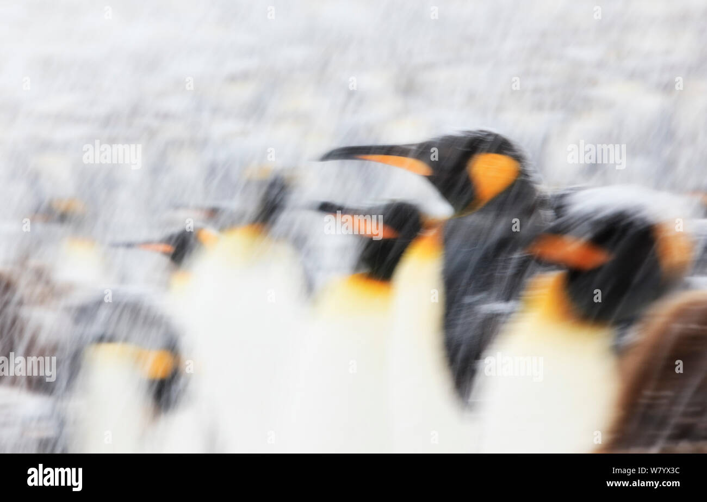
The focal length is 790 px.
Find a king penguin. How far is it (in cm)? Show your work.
Pixel: (246, 329)
Edges: (240, 450), (271, 178)
Apparent size = √((271 - 240)² + (450 - 178)²) = 274 px
True size ≈ 45.0 cm
Depth = focal length · true size / apparent size = 790 · 45.0 / 274 = 129.7 cm
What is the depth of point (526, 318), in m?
1.277
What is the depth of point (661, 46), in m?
1.291
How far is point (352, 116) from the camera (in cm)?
130.0
